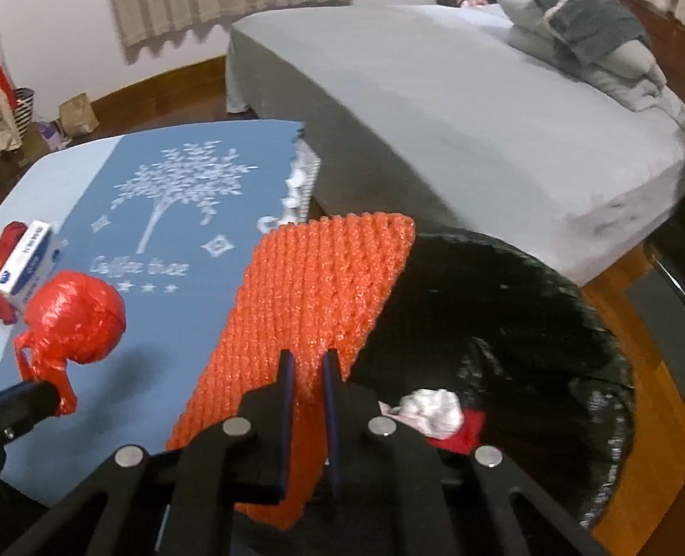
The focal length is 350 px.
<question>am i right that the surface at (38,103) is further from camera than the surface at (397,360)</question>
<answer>Yes.</answer>
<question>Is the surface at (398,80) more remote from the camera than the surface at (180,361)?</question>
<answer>Yes.</answer>
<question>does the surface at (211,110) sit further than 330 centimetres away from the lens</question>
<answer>No.</answer>
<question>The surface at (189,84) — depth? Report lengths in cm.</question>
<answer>183.0 centimetres.</answer>
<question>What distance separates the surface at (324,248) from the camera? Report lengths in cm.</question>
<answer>15.8 centimetres.</answer>
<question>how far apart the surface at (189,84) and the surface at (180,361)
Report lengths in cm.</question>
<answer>221.9 centimetres.</answer>
